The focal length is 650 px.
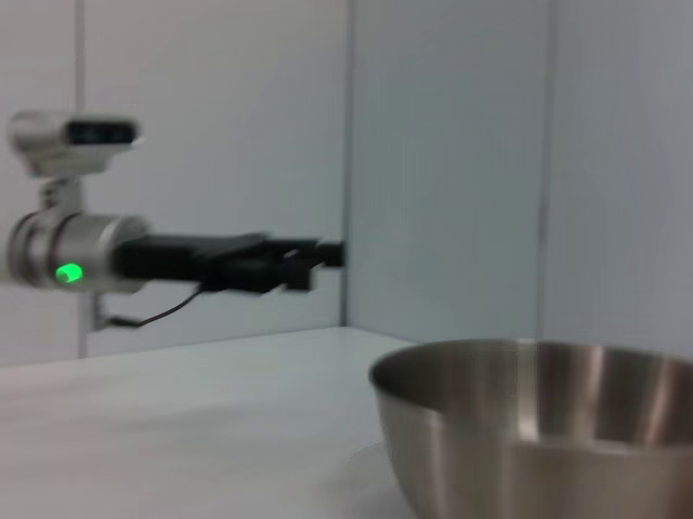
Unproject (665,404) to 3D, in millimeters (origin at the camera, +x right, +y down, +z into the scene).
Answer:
(196, 91, 418)

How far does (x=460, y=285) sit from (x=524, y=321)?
0.109 meters

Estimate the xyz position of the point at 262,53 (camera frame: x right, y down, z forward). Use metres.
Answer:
(-0.127, -0.288, 0.913)

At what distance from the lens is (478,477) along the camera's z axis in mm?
317

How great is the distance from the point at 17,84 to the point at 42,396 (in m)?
0.348

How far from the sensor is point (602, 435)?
0.440m

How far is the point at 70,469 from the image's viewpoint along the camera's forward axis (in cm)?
48.2

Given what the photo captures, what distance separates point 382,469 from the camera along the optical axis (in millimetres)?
483

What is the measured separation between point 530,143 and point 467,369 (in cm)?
36.3

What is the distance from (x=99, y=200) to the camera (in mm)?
807

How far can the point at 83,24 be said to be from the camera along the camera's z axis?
2.524ft

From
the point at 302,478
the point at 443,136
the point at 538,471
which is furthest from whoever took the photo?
the point at 443,136

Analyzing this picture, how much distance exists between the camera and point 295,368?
0.775 metres

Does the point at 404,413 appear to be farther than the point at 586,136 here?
No

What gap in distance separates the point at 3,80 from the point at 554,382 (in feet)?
2.153

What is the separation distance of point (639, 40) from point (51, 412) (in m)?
0.652

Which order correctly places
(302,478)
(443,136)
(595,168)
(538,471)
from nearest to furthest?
(538,471)
(302,478)
(595,168)
(443,136)

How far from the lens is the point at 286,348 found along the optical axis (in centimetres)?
88.2

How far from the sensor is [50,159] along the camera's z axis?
479 mm

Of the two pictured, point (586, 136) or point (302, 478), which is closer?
point (302, 478)

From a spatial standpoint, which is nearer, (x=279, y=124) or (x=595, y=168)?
(x=595, y=168)

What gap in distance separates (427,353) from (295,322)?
1.803ft

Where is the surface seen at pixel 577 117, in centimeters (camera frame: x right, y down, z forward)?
(23.4, -15.1, 69.2)
